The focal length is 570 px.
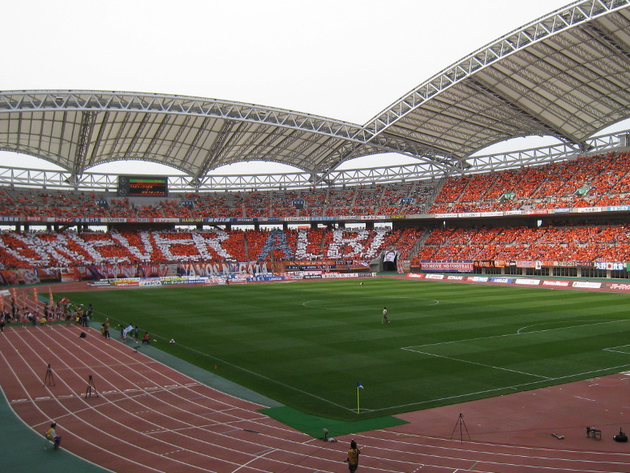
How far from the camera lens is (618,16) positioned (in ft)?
123

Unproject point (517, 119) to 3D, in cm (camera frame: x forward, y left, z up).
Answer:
(5797, -2107, 1213)

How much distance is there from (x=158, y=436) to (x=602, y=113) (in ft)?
182

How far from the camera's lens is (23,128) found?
62357 millimetres

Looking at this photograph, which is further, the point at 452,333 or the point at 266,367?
the point at 452,333

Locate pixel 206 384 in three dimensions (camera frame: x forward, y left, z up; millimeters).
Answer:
(21503, 3944, -5439)

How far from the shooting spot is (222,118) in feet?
199

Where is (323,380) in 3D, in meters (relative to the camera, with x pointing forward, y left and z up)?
(21.23, -0.36, -5.28)

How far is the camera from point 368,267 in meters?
78.9

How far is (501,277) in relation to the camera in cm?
5898

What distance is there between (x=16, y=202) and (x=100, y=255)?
12.7 m

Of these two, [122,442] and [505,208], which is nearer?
[122,442]

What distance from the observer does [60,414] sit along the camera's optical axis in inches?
739

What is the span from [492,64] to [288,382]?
34.6 metres

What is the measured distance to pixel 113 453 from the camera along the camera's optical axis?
15081 mm

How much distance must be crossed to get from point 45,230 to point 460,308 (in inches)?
2429

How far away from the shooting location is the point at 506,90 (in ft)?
167

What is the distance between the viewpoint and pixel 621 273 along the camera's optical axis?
177 ft

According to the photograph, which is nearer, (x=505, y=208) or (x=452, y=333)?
(x=452, y=333)

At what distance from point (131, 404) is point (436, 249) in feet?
199

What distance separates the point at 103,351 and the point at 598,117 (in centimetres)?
5198

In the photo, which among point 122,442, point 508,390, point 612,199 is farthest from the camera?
point 612,199

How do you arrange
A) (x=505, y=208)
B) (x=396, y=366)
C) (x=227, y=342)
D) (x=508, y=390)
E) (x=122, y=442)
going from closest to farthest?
1. (x=122, y=442)
2. (x=508, y=390)
3. (x=396, y=366)
4. (x=227, y=342)
5. (x=505, y=208)
